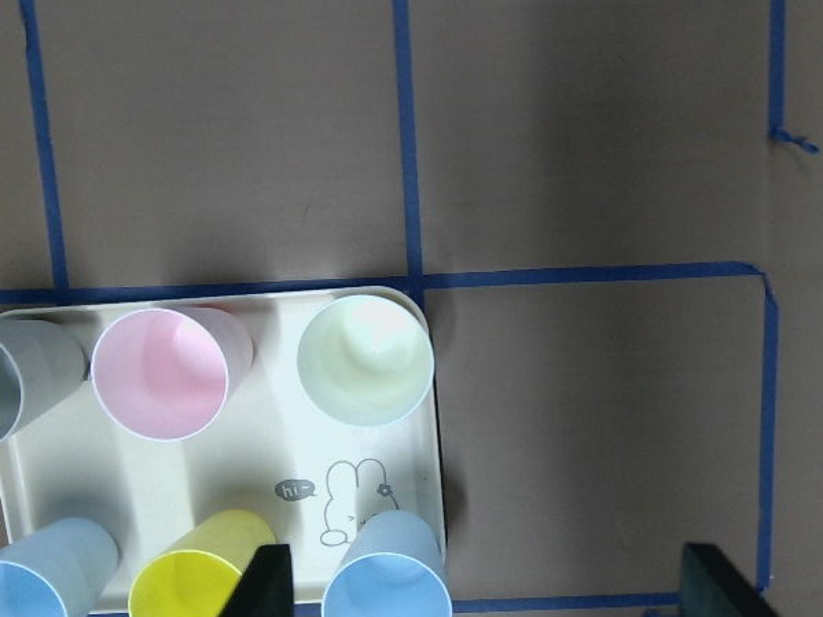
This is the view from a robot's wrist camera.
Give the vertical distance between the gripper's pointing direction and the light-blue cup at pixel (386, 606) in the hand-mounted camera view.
16.0 centimetres down

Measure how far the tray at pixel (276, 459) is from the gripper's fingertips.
roughly 31.6 centimetres

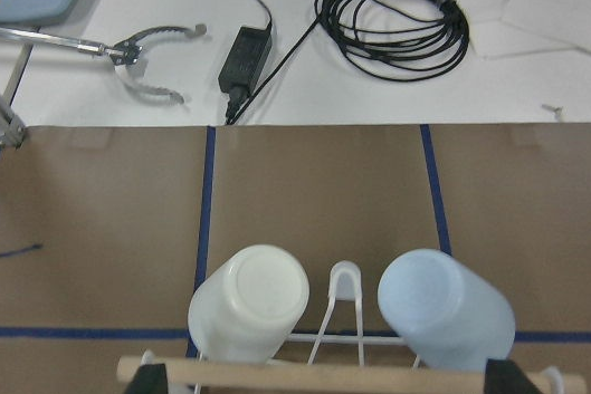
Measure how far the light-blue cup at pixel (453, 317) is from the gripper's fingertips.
roughly 19.3 centimetres

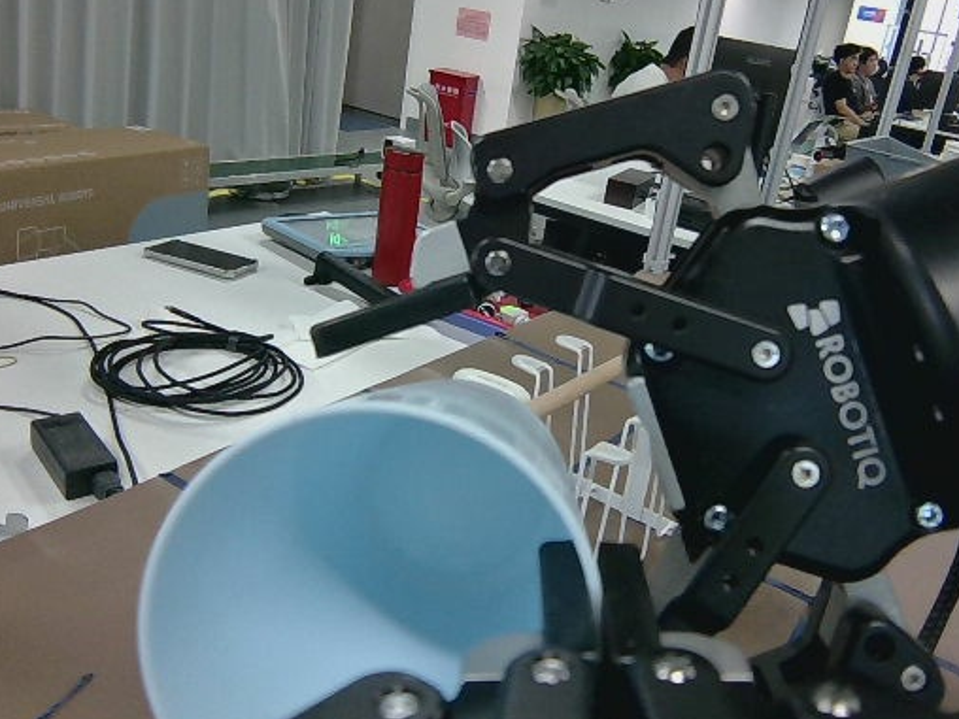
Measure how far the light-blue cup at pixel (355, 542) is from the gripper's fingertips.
roughly 6.7 centimetres

